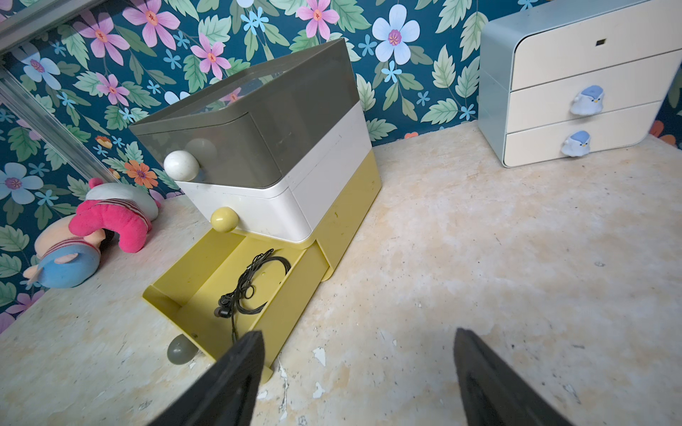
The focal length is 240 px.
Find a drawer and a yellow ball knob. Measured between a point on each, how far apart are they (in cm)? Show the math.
Drawer: at (569, 43), depth ≈ 26.7 cm
Yellow ball knob: at (223, 218), depth ≈ 27.3 cm
Difference in the image plane ≈ 43.1 cm
Depth difference = 27.3 − 26.7 = 0.6 cm
Straight-line distance = √(difference in the image plane² + depth difference²) = √(43.1² + 0.6²) = 43.1 cm
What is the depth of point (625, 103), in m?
0.299
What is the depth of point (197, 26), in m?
0.460
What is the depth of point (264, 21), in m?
0.450
